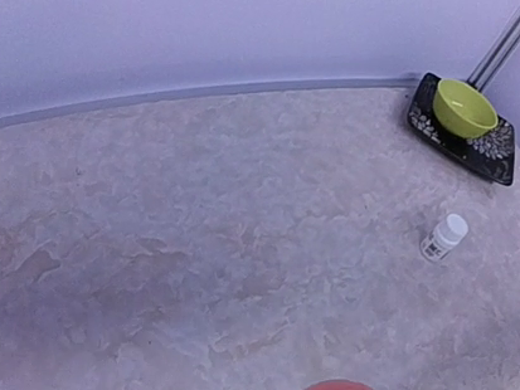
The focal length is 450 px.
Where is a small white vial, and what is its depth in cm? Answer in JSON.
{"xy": [453, 227], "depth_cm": 48.2}
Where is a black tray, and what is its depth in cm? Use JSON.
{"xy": [487, 156], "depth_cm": 67.8}
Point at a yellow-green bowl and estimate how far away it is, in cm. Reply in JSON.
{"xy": [451, 110], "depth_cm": 62.6}
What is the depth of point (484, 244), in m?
0.574
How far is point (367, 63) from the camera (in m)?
0.697
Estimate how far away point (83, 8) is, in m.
0.387
